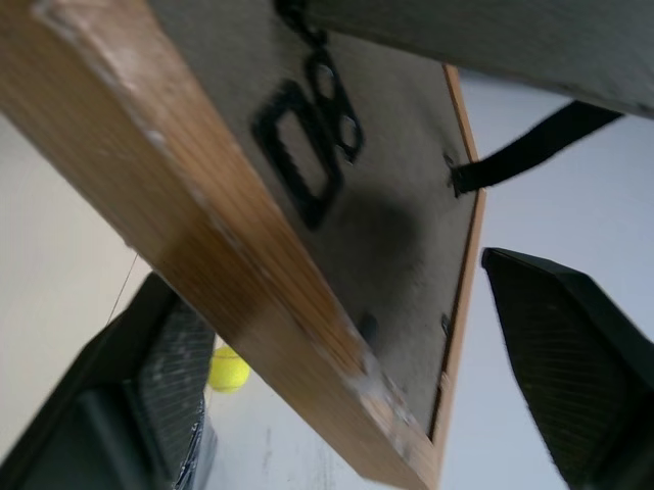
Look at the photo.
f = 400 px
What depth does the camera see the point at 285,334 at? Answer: 6.9 centimeters.
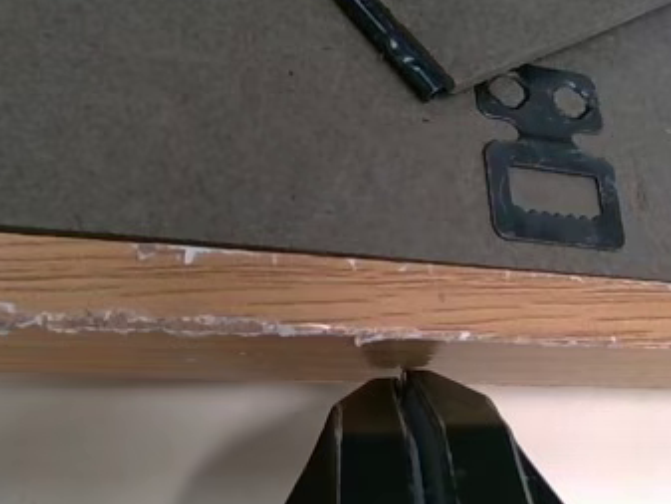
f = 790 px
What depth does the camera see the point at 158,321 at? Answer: 7.9 centimeters.
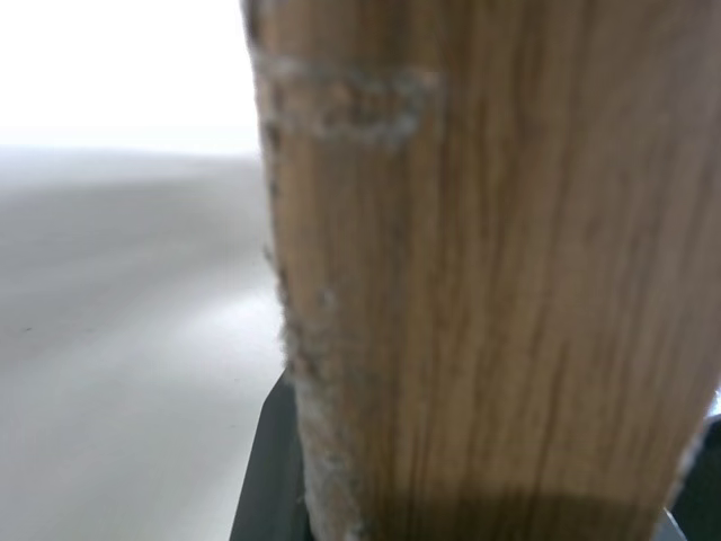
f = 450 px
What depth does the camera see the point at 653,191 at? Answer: 3.5 centimeters.
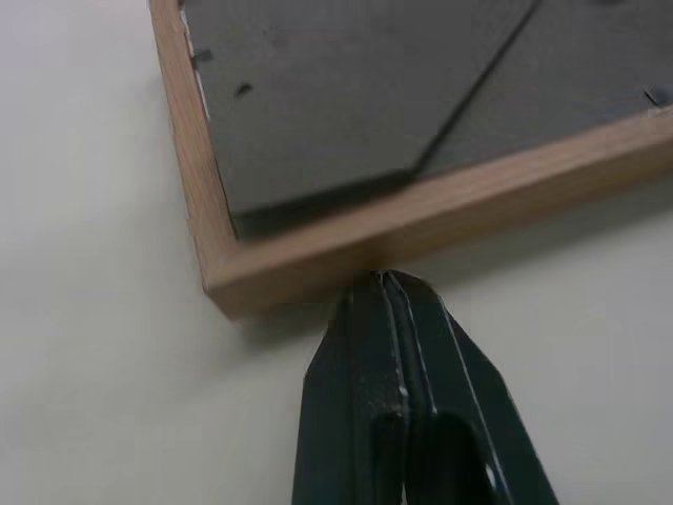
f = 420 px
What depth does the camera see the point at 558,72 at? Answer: 10.1 centimeters.
